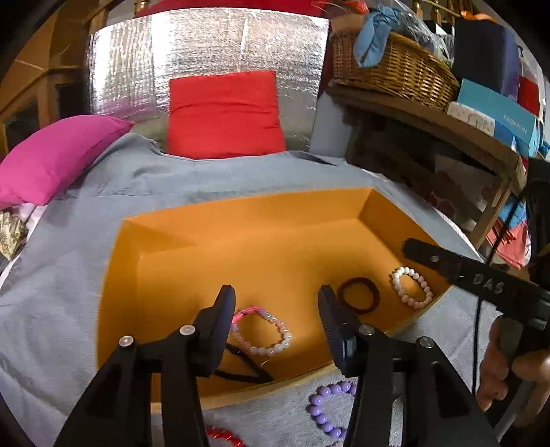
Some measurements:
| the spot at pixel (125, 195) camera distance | 0.34 meters. |
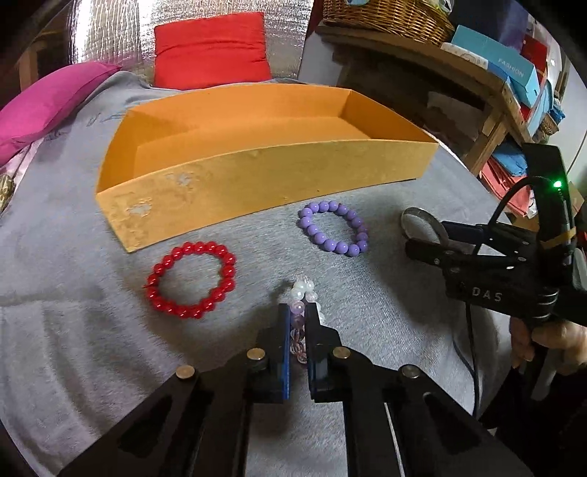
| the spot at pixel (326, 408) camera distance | 0.11 meters. |
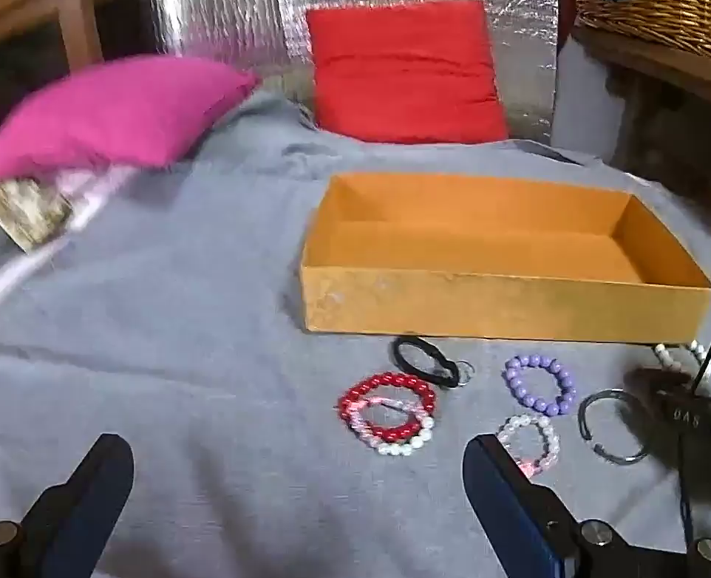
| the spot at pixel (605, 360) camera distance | 0.36 meters. |
